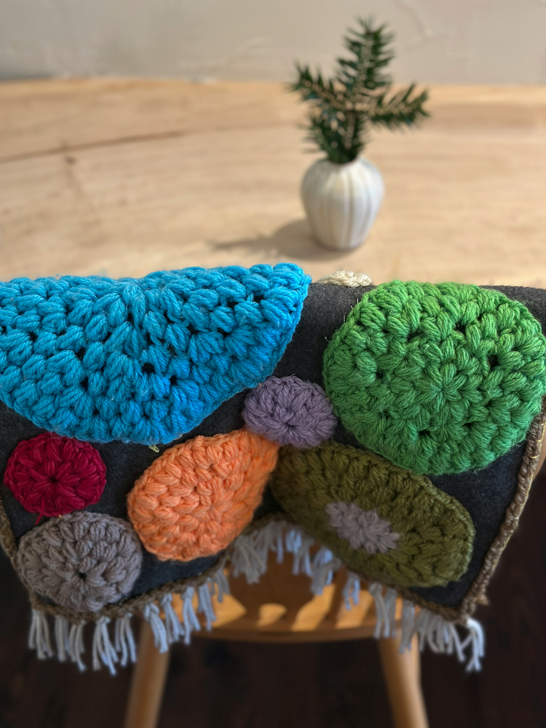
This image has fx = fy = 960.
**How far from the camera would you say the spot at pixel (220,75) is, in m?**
1.375 m, roughly.

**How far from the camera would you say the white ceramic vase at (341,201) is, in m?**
1.032 m, roughly.

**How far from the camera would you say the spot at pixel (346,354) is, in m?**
0.676 m, roughly.

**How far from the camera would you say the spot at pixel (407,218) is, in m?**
1.104 m, roughly.

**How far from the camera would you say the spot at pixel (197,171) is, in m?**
1.178 m, roughly.

